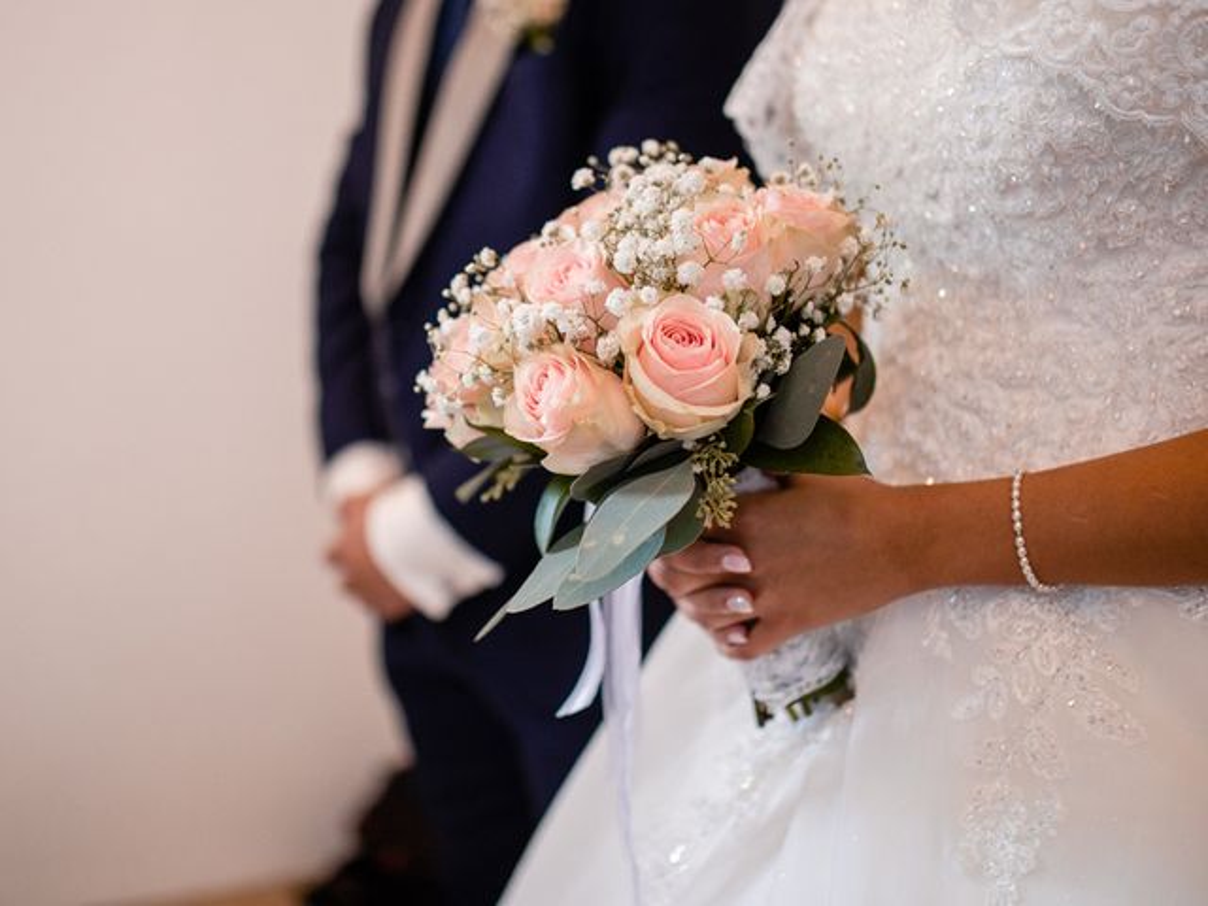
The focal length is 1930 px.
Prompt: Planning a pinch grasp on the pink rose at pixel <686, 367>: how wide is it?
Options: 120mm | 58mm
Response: 58mm

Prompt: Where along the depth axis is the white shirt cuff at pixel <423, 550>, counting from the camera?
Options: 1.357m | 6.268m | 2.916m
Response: 1.357m

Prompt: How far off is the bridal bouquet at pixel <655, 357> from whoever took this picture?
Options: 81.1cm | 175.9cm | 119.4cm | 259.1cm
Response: 81.1cm

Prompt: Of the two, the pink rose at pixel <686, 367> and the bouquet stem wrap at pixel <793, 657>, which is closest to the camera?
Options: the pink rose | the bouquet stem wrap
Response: the pink rose

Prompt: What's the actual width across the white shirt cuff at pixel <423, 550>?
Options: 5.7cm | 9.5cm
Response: 5.7cm

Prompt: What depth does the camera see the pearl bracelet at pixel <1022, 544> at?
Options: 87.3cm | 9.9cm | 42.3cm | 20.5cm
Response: 87.3cm

